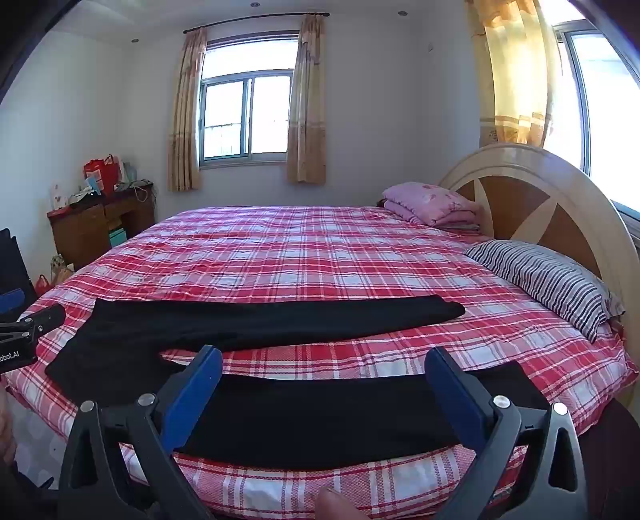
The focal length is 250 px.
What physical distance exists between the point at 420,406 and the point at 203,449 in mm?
271

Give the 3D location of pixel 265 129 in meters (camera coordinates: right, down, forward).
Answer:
(-0.569, -1.475, 2.127)

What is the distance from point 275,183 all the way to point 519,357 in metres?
2.37

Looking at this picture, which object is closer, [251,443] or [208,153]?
[251,443]

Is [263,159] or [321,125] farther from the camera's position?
[263,159]

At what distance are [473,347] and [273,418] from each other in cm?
33.9

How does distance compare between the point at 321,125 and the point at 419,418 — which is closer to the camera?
the point at 419,418

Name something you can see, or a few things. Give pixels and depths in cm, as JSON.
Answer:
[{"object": "headboard", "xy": [517, 192], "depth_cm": 88.0}]

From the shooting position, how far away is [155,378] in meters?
0.29

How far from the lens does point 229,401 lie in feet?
0.92

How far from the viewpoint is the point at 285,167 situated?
221.6cm

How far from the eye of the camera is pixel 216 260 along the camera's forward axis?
0.72m

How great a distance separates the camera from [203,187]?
2.23m

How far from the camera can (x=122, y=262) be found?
644mm

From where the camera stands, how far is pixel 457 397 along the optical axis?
0.08m

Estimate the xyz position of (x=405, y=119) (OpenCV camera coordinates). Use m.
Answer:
(0.847, -1.585, 2.024)

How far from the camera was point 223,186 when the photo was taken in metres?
2.25

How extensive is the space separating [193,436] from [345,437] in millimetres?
189
